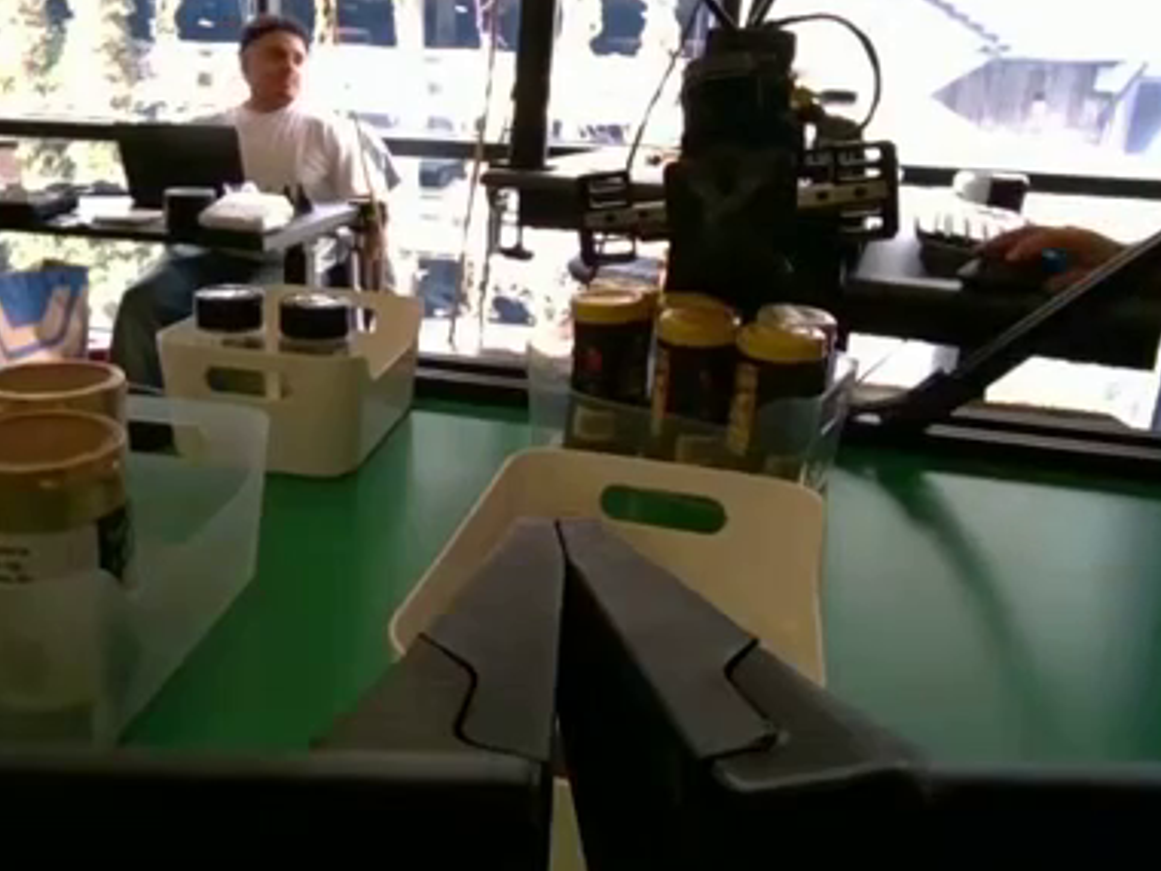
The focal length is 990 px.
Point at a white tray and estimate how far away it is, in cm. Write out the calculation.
Location: (337, 398)
Edge pixels: (164, 373), (411, 388)
Size in pixels = sqrt((411 - 164)^2 + (388 - 373)^2) = 247 px
Real size ≈ 16.3 cm
Distance from the camera = focal length * real size / size in pixels = 990 * 16.3 / 247 = 65.3 cm
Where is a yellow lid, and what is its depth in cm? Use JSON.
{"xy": [688, 325], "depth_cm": 59.2}
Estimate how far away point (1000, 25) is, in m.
3.18
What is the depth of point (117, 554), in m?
0.36
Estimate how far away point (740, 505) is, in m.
0.44
